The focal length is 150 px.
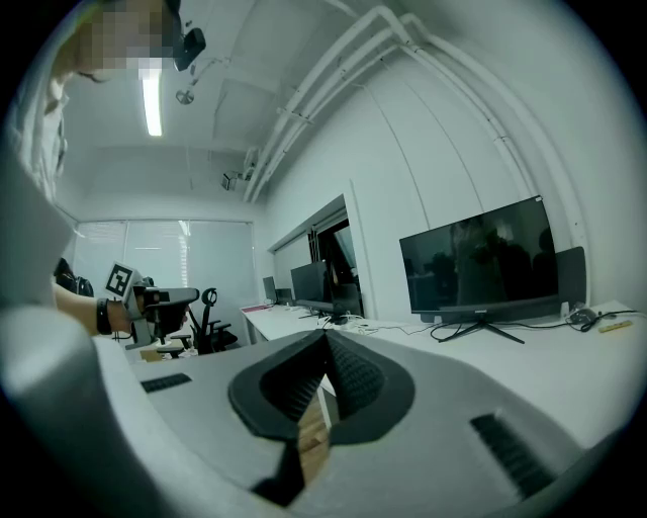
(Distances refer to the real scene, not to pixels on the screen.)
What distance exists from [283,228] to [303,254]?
0.55 meters

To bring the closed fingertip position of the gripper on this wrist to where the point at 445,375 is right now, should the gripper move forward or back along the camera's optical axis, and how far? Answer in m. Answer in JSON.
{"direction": "back", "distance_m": 0.065}

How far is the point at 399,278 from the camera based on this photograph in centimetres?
90.2

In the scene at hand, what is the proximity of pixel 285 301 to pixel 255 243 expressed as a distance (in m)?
1.42

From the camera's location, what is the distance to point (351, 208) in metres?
1.19

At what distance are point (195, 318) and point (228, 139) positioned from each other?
3.21 m

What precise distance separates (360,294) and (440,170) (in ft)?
3.21

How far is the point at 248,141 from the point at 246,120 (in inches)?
17.74

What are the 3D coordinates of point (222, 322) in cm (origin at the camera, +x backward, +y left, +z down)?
(-220.4, 177.0, 118.2)

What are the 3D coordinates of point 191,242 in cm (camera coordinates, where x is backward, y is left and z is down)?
(-214.5, 233.7, -20.3)

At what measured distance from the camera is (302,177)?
5.953 feet

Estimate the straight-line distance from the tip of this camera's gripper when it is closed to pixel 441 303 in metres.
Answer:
0.69

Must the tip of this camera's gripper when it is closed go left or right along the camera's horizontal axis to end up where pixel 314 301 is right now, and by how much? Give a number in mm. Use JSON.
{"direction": "left", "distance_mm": 78}

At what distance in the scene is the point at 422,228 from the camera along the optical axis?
0.79 metres

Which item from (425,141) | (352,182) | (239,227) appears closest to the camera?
(425,141)

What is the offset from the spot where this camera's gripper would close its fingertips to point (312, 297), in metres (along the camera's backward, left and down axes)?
(-1.112, 0.095, 0.310)

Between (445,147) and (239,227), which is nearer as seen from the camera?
(445,147)

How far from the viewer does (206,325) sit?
1.13 meters

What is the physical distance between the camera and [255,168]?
2010 millimetres

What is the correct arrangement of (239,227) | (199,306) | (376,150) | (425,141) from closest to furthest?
(425,141)
(376,150)
(199,306)
(239,227)

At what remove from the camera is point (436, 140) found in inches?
25.67

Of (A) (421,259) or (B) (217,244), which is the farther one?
(B) (217,244)

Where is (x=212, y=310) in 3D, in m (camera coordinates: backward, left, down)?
(-2.149, 1.912, 0.955)

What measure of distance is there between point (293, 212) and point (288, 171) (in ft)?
2.48

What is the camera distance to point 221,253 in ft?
8.03

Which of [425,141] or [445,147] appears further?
[425,141]

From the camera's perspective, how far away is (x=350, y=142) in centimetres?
117.8
